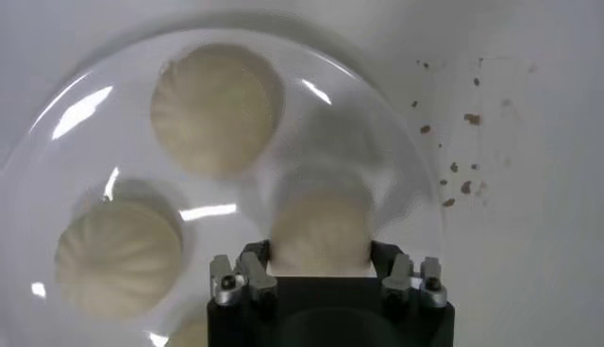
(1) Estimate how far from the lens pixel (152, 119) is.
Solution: Around 22.3 cm
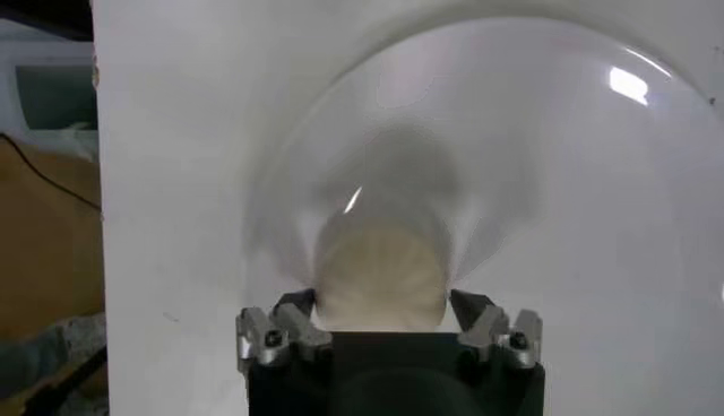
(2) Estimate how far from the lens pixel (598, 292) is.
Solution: Around 24.2 cm
